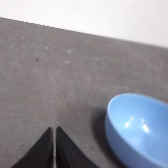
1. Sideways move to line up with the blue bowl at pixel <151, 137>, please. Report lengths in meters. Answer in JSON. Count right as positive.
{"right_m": 0.148}
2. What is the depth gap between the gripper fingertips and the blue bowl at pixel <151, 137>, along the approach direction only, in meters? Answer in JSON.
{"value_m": 0.159}
